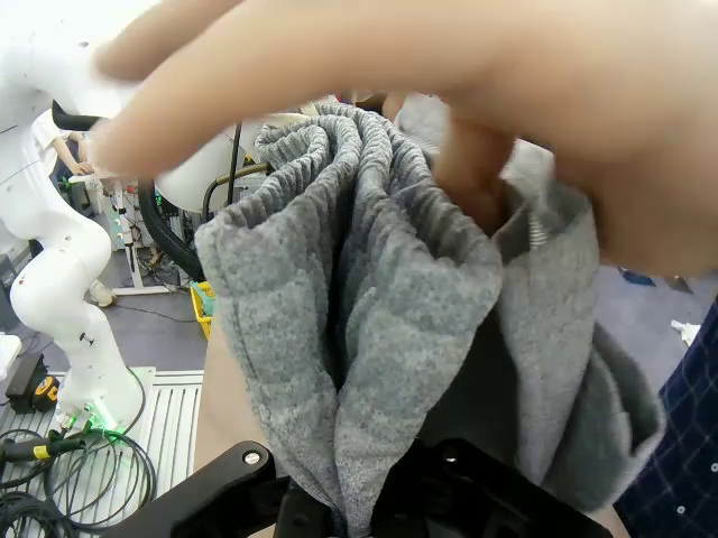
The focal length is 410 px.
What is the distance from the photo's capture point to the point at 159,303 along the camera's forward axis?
2.259 metres

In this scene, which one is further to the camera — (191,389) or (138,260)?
(138,260)

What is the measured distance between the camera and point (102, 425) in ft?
2.141

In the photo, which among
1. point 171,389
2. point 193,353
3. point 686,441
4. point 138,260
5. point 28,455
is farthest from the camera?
point 138,260

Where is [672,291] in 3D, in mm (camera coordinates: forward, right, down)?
(2680, 2598, 108)

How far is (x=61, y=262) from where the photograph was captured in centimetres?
53.2

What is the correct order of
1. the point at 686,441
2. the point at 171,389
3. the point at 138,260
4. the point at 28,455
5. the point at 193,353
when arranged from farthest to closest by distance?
1. the point at 138,260
2. the point at 193,353
3. the point at 171,389
4. the point at 28,455
5. the point at 686,441

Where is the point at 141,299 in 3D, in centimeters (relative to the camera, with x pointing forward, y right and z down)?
(227.5, -135.3, 13.0)

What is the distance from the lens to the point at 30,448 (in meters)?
0.534

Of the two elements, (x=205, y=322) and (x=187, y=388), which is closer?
(x=187, y=388)

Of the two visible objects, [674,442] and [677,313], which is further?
[677,313]

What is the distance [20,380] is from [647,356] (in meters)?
2.886

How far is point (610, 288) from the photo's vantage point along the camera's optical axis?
2690 mm

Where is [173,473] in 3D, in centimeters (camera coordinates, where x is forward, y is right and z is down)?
(63.6, -34.4, 35.9)

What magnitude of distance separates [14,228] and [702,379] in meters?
1.045

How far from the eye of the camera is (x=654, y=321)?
2348 millimetres

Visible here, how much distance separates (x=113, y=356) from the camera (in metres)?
0.673

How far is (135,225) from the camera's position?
2.210m

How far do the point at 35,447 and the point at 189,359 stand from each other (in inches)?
54.50

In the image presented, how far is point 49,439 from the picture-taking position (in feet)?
1.823

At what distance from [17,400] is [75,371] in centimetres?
24.1

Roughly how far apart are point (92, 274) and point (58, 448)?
337 mm

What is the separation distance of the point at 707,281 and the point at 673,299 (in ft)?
2.738
